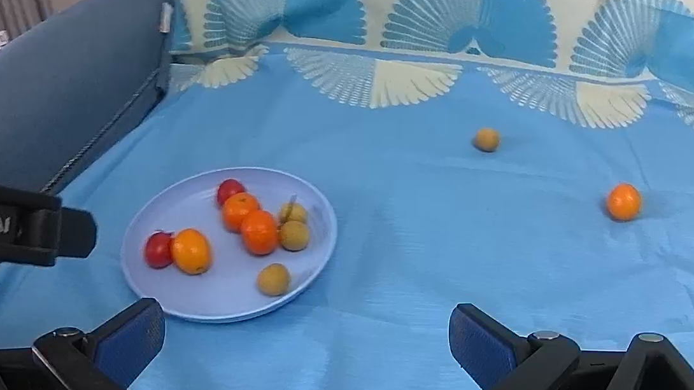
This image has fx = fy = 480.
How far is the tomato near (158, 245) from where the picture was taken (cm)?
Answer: 40.9 centimetres
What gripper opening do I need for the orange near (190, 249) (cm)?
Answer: 3.5 centimetres
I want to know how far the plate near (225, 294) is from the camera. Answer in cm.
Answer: 38.7 centimetres
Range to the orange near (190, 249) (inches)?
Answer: 15.6 inches
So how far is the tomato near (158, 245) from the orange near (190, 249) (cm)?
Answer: 3.5 centimetres
